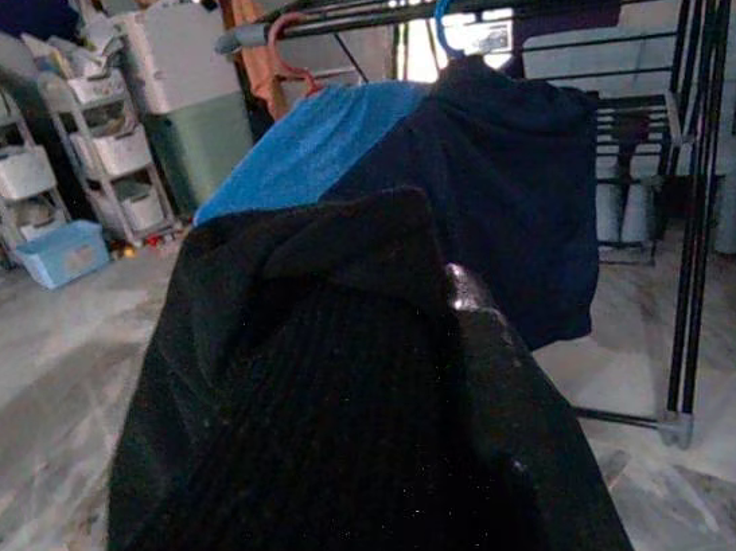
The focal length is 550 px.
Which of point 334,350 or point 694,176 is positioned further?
point 694,176

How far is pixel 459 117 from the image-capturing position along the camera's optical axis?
1.732 feet

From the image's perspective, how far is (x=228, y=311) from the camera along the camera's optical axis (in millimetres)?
68

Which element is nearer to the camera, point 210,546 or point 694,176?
point 210,546

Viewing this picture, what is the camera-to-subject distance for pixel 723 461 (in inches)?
39.53

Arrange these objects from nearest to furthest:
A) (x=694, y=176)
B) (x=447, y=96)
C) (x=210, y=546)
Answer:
(x=210, y=546) < (x=447, y=96) < (x=694, y=176)

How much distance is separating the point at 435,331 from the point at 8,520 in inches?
52.90

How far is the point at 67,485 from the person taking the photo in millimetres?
1142

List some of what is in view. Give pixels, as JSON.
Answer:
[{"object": "dark knit cloth", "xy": [319, 417]}]

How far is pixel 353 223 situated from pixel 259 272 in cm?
1.3

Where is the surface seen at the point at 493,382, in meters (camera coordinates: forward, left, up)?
(0.062, -0.014, -0.012)

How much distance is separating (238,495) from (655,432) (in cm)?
120.6

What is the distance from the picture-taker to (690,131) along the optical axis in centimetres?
89.9

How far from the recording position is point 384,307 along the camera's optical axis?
6.6 cm

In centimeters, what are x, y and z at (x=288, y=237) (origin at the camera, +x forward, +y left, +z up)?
(6.9, 1.0, 0.5)

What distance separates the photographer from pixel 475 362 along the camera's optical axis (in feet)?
0.211

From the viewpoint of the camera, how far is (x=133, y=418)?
0.104 m
